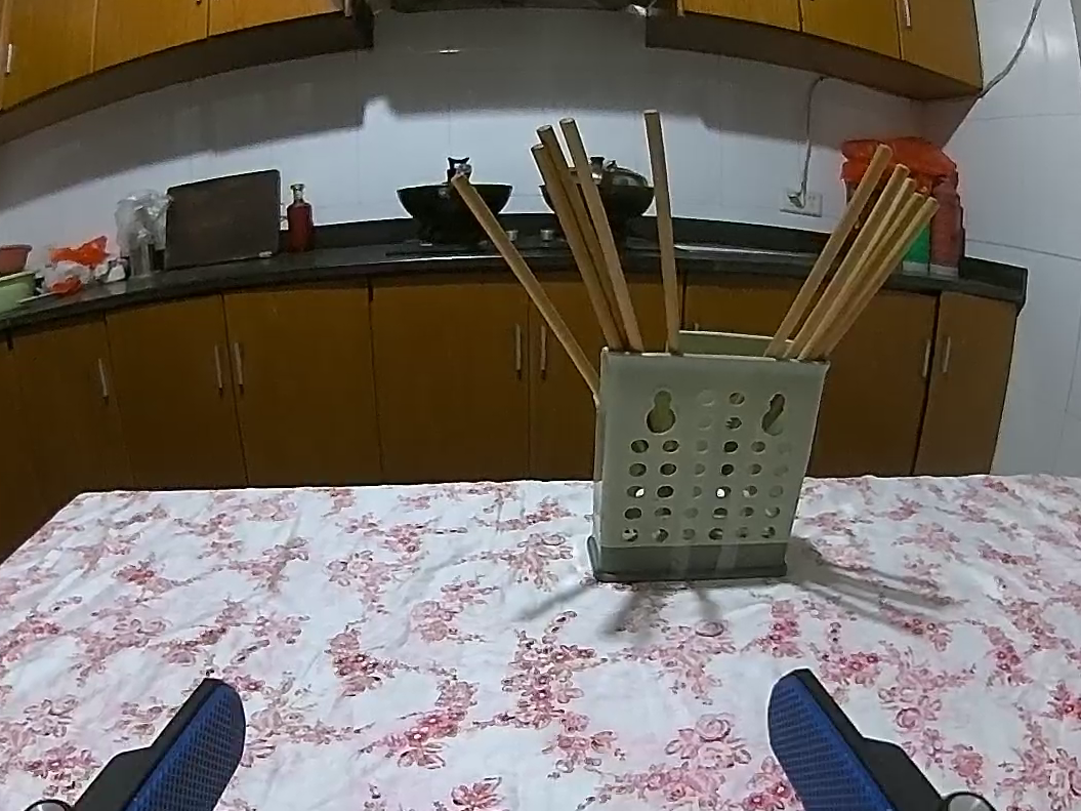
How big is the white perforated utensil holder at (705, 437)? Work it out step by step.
True span ~ 15.2 cm
Edge pixels: (701, 577), (716, 332)
Span in the image = sqrt((716 - 701)**2 + (577 - 332)**2) = 245 px
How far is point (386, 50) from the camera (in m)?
1.604
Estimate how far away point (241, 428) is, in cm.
151.5
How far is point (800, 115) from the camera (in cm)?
169.1
